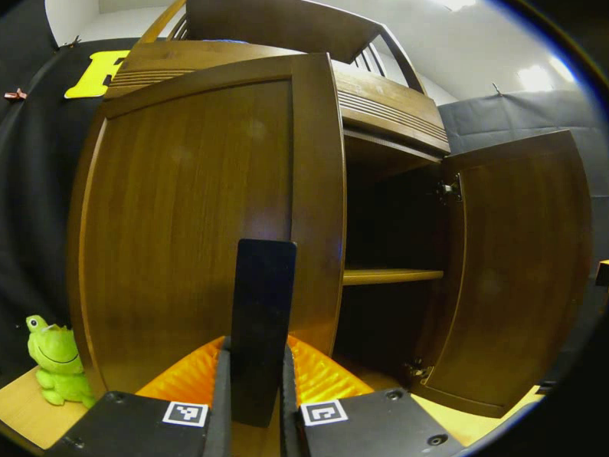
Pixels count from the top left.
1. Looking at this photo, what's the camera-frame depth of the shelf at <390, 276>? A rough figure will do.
35 centimetres
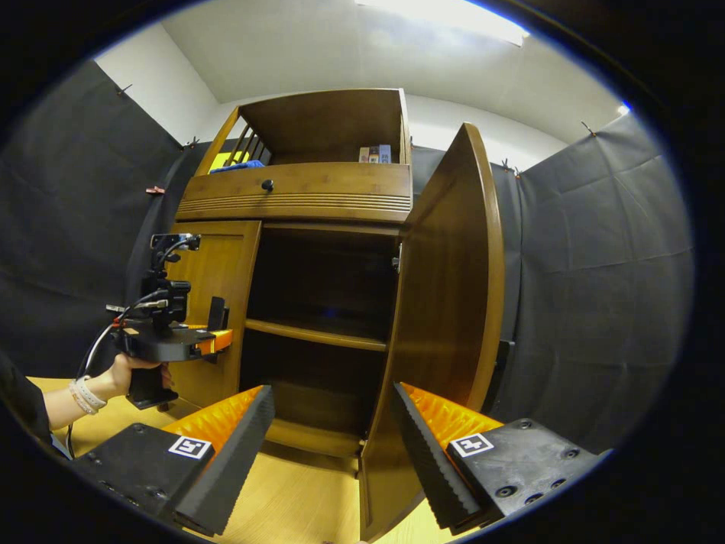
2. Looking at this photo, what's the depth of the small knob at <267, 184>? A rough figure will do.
45 centimetres
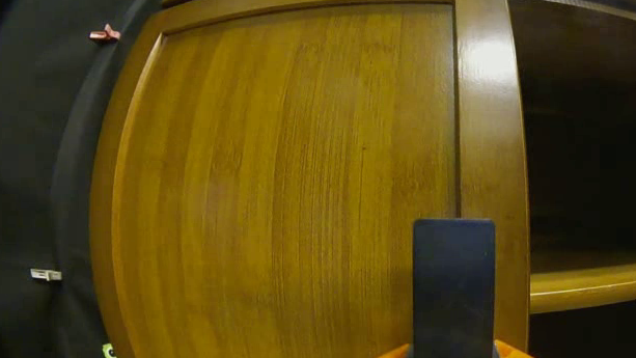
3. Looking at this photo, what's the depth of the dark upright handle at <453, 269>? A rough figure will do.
11 centimetres
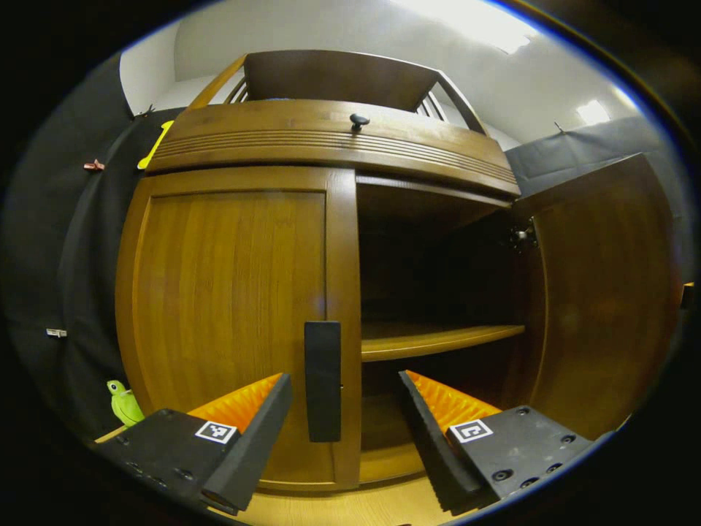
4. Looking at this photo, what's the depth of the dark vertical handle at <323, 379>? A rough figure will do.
19 centimetres
